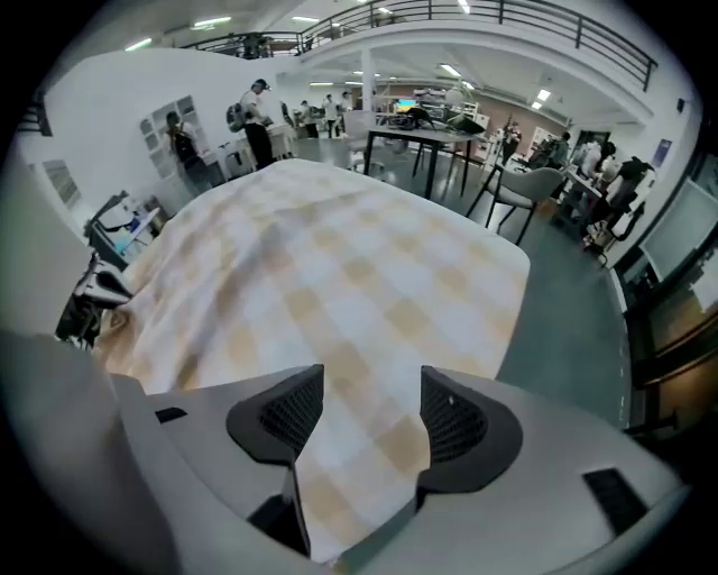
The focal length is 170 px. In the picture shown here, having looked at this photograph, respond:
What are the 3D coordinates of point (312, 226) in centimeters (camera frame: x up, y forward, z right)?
(8.8, 22.4, -8.3)

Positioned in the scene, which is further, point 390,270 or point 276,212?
point 276,212

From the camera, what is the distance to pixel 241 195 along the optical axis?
0.310 m

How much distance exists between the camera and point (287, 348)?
13.3 cm

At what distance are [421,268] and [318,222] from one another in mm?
159

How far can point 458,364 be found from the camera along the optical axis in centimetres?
12.1

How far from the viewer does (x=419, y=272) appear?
0.171 metres

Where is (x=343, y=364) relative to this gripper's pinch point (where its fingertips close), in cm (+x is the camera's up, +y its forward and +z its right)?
(-0.7, 1.9, -1.4)

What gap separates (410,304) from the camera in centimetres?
15.1

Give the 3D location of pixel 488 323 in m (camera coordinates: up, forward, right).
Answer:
(-0.033, 0.136, 0.108)

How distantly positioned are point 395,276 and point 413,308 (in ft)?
0.126

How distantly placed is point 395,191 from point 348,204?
93 millimetres

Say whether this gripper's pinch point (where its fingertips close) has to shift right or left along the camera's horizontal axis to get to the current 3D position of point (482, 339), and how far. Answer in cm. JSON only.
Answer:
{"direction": "right", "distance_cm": 10.5}

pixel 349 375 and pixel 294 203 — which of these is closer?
pixel 349 375

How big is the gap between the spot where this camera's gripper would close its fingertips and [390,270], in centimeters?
10.3

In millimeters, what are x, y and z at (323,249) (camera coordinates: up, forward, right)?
(47, 196, -57)

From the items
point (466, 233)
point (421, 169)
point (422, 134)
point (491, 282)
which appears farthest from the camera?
point (421, 169)

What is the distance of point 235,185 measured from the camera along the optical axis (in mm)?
350

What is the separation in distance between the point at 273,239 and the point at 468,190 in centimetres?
243.6

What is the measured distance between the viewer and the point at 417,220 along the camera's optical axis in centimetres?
22.2

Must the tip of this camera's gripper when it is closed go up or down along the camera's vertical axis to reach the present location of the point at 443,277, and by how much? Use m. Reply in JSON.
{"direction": "up", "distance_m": 0.064}

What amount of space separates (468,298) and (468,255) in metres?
0.061

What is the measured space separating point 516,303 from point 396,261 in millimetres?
139

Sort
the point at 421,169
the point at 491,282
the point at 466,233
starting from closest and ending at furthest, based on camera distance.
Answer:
the point at 491,282
the point at 466,233
the point at 421,169

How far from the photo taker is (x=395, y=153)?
259.9 cm

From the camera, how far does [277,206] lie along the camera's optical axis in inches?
10.40
